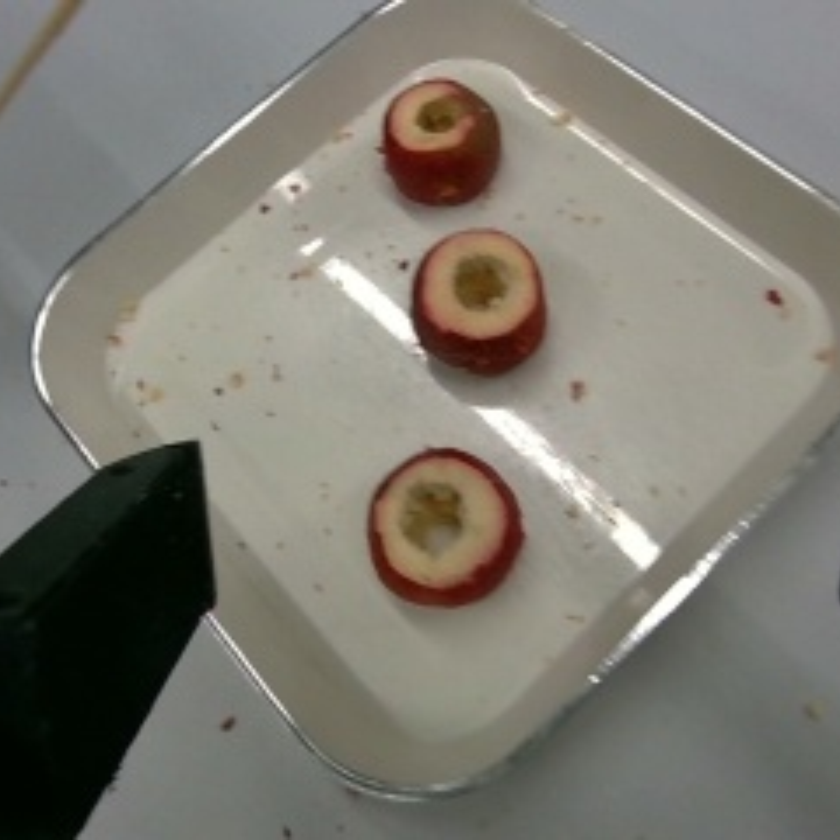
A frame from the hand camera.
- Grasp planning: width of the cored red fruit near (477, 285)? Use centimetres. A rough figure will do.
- 3 cm
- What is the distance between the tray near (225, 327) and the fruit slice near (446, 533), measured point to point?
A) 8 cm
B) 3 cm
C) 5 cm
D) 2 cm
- A) 8 cm
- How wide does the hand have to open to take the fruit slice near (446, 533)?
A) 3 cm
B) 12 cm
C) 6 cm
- A) 3 cm
